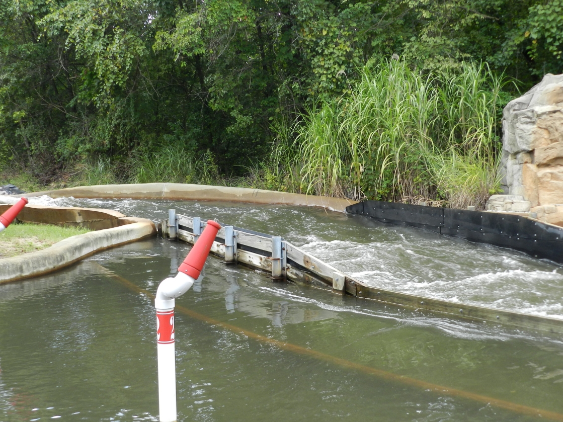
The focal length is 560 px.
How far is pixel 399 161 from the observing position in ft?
39.9

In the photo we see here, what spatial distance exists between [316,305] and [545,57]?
11.3 metres

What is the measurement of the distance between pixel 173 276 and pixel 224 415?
4.08 meters

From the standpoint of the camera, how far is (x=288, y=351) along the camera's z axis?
4.37 m

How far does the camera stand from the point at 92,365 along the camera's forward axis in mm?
4000

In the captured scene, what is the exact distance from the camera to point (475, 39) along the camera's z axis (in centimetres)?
1439

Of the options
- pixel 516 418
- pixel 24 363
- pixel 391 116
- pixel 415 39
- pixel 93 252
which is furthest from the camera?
pixel 415 39

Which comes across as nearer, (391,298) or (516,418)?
(516,418)

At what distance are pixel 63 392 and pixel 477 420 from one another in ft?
8.38

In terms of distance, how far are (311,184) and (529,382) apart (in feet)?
32.1

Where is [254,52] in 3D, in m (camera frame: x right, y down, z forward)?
(-0.86, -5.02, 17.67)

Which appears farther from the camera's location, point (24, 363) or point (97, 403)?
point (24, 363)

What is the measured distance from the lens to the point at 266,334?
4794 millimetres

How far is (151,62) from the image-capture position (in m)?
18.0

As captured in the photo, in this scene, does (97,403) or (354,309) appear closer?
(97,403)

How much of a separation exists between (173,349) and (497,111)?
11.4m

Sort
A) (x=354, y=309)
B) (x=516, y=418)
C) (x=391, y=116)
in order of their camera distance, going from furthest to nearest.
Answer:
(x=391, y=116) → (x=354, y=309) → (x=516, y=418)

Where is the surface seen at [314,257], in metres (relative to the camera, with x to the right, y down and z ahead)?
(0.39, 0.56, 6.61)

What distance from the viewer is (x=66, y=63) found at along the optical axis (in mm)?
20559

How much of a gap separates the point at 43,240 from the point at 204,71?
12.5 meters

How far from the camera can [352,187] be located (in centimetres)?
1302

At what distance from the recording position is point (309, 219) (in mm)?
11629

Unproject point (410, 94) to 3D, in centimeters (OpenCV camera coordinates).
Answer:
(282, -255, 1229)
